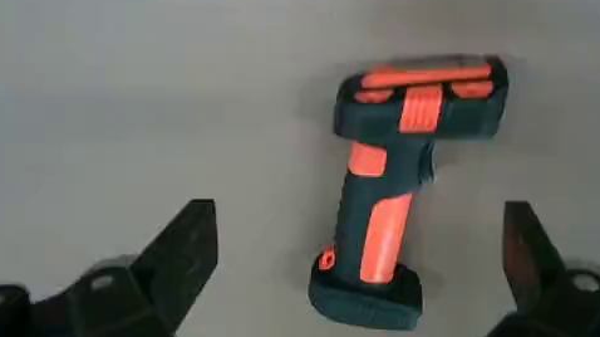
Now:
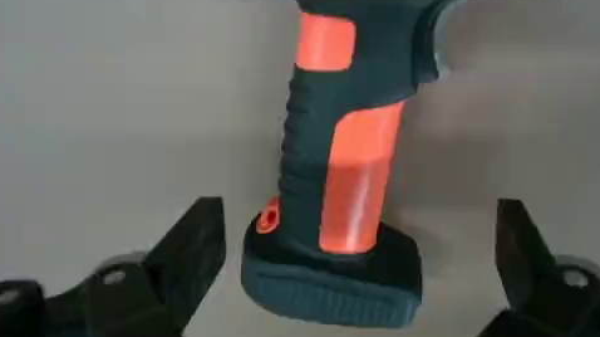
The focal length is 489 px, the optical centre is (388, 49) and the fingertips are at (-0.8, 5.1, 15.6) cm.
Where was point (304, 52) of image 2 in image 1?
[355, 164]
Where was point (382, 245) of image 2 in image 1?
[397, 278]
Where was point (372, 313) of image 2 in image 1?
[391, 321]
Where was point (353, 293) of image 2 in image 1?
[379, 308]
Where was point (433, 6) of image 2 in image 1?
[431, 141]
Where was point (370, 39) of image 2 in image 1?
[395, 159]
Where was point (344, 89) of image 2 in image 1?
[378, 186]
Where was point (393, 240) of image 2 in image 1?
[405, 275]
